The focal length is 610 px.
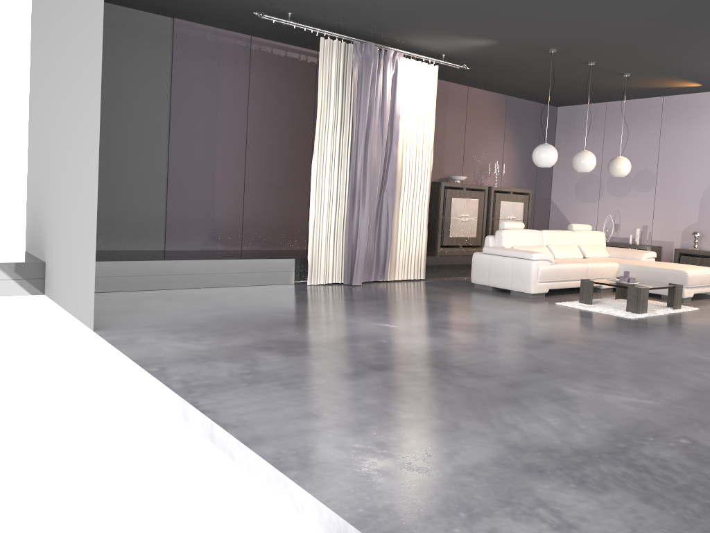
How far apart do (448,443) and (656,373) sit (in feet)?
6.79

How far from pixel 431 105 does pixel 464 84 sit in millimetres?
2157

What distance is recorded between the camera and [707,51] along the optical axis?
7231 millimetres

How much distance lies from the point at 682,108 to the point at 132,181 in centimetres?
839

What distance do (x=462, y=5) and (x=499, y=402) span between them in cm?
427

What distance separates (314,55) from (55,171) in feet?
13.4

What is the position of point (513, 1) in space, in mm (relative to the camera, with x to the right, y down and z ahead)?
(1522, -2250, 5901)

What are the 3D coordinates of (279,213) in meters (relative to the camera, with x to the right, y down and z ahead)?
(-1.01, -0.30, 8.15)

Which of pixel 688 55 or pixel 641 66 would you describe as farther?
pixel 641 66

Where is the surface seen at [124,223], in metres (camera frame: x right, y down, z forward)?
(-2.61, -0.15, 6.96)

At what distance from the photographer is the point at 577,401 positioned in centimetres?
330

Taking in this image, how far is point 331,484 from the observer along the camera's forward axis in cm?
218

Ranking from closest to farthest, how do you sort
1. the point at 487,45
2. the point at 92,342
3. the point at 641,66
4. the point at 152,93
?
the point at 92,342 → the point at 152,93 → the point at 487,45 → the point at 641,66

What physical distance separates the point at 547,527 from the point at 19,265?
5.03 metres

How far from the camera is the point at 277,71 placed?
26.1 ft

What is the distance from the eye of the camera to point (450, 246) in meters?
9.93

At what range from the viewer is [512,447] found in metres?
2.61

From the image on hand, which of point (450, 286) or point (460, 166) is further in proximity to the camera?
point (460, 166)

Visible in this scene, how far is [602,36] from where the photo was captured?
6.88 metres

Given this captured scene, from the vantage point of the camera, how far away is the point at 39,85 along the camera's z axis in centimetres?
588

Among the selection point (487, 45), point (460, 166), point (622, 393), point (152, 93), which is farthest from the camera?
point (460, 166)

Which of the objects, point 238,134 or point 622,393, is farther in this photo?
point 238,134

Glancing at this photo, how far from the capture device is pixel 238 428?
8.70ft
